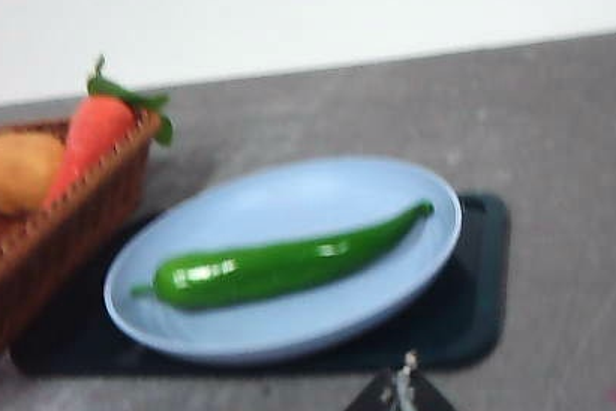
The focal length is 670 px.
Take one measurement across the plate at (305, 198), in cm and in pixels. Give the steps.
Actual size ≈ 19.1 cm
Opposite edges: (113, 319), (459, 204)
Apparent size = sqrt((459 - 113)^2 + (319 - 204)^2) = 365 px
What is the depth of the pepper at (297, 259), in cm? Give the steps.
Actual size ≈ 15.2 cm
Opposite edges: (139, 295), (404, 236)
Apparent size = sqrt((404 - 139)^2 + (295 - 236)^2) = 271 px
Depth = focal length * actual size / apparent size = 670 * 15.2 / 271 = 37.6 cm
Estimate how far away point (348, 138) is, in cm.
57.5
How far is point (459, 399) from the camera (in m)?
0.297
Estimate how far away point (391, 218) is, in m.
0.396
